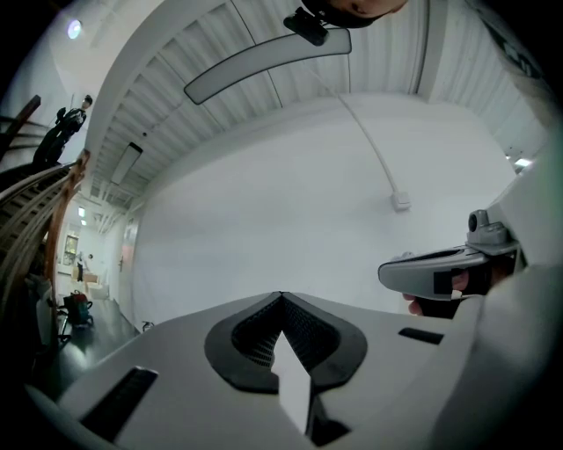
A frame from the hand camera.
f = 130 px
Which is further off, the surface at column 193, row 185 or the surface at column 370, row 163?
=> surface at column 193, row 185
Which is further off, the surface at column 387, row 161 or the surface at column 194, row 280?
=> surface at column 194, row 280
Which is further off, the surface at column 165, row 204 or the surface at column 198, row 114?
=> surface at column 165, row 204
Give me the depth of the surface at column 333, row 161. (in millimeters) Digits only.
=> 730
